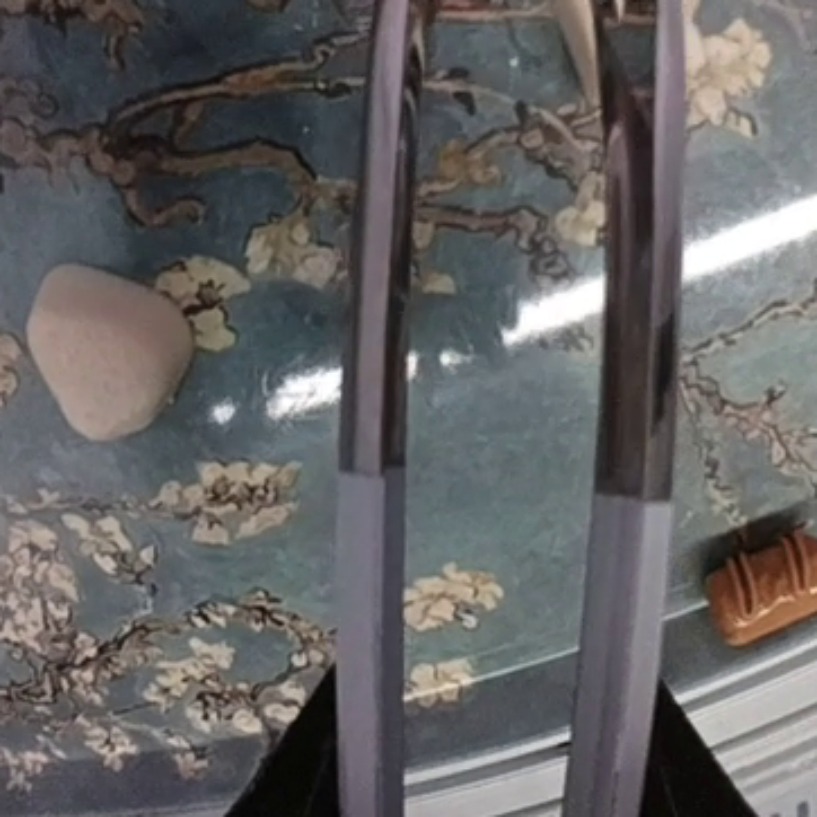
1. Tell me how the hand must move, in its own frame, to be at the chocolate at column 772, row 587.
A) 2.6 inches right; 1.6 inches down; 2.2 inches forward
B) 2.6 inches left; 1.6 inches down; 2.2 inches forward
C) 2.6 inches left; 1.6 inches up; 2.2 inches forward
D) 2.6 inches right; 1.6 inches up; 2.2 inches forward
A
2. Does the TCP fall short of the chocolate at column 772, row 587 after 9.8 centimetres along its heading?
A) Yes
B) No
B
